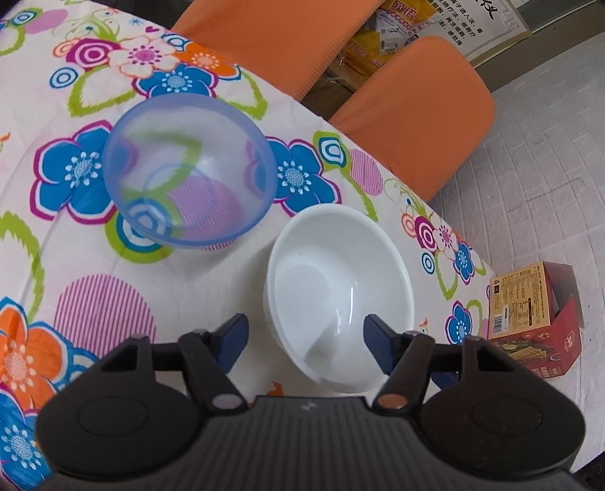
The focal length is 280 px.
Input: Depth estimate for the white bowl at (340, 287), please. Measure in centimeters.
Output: ~22.4 centimeters
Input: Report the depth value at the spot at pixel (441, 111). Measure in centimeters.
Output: ~62.9 centimeters
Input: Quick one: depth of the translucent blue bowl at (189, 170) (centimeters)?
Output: ~17.9 centimeters
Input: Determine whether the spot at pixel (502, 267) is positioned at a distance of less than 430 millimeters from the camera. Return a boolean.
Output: false
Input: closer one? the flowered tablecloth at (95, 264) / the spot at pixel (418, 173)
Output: the flowered tablecloth at (95, 264)
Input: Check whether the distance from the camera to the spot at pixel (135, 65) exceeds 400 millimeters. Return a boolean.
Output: false
